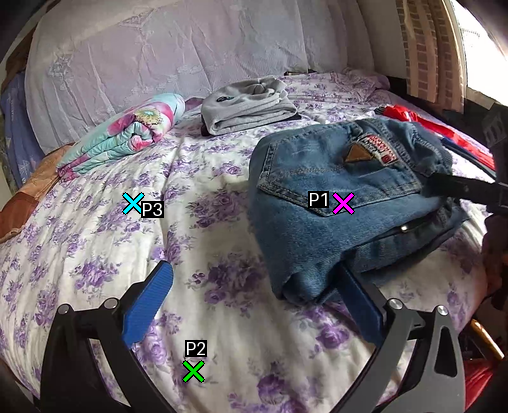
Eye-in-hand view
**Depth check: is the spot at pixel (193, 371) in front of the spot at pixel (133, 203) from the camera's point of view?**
yes

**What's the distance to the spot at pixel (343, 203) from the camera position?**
118 mm

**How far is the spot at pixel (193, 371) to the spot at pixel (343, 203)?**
147 mm

